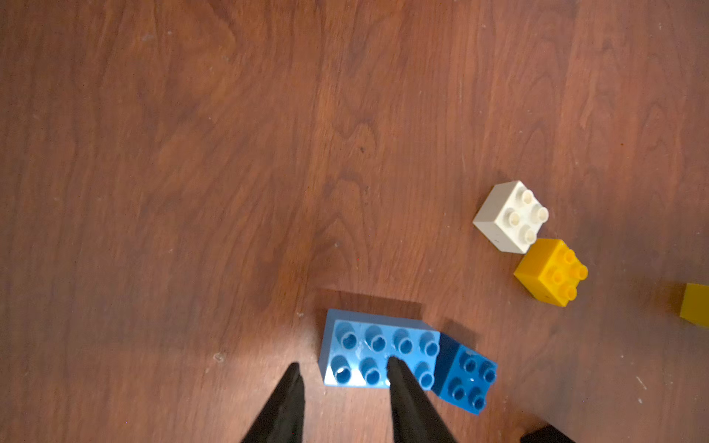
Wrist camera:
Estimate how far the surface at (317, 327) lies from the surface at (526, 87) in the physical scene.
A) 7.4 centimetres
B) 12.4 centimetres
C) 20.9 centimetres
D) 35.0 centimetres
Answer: C) 20.9 centimetres
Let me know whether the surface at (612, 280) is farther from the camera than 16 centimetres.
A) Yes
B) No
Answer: A) Yes
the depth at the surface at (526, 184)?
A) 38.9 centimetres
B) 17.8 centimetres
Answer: B) 17.8 centimetres
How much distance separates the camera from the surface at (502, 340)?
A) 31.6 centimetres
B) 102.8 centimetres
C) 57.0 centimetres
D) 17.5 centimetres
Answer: D) 17.5 centimetres
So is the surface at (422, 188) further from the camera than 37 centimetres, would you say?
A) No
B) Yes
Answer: A) No
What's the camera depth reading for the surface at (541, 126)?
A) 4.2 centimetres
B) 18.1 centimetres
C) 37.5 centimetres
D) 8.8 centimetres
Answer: B) 18.1 centimetres
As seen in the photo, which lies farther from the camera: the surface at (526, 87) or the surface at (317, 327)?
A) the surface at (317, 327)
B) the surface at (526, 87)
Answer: B) the surface at (526, 87)
